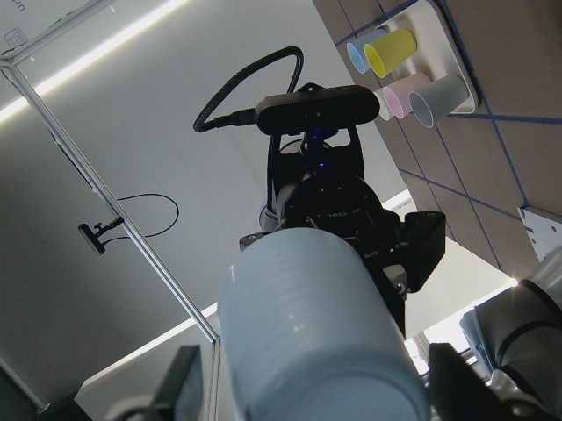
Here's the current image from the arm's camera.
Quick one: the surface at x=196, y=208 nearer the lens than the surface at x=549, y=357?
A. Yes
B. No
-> B
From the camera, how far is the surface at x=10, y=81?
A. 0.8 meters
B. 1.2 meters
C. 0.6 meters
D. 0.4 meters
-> B
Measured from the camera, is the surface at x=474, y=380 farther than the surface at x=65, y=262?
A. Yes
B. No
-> B
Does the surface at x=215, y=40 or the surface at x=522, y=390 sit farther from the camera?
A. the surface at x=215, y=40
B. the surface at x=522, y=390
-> A
